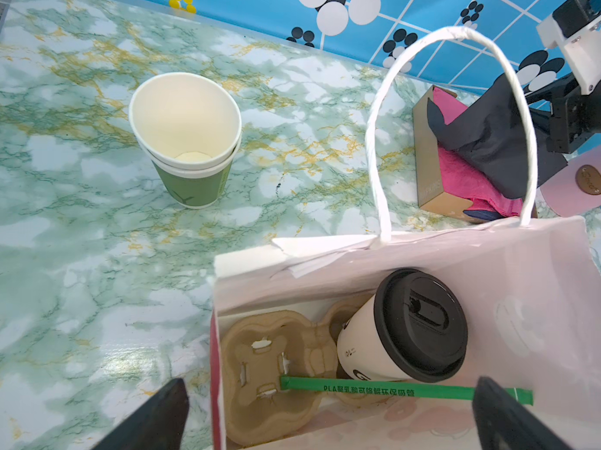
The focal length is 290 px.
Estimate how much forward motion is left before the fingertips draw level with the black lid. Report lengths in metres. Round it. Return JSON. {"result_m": 0.12}
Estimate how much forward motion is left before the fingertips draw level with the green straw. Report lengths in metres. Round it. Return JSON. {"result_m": 0.14}
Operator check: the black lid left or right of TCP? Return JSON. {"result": "right"}
